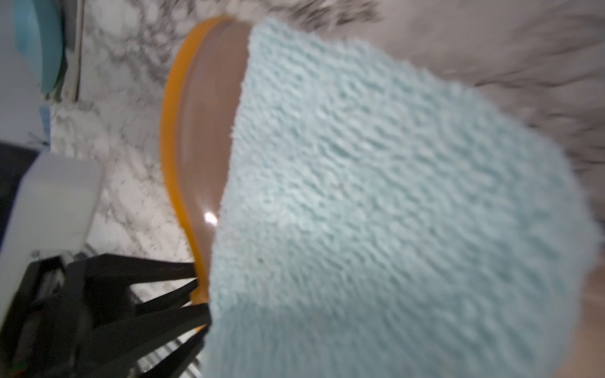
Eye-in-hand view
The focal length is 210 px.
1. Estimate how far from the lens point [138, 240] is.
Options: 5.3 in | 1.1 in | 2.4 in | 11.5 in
11.5 in
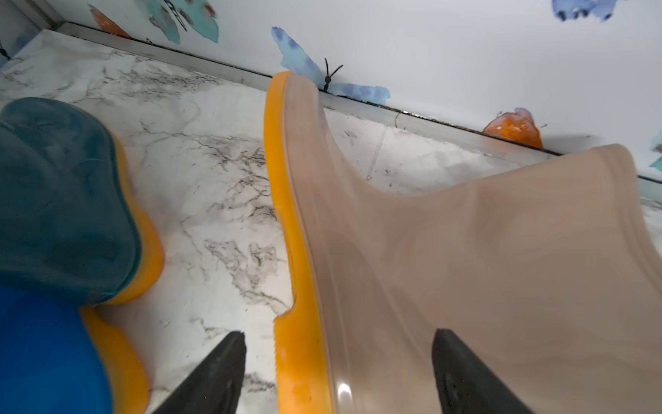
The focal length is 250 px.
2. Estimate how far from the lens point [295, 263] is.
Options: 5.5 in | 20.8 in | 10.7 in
5.5 in
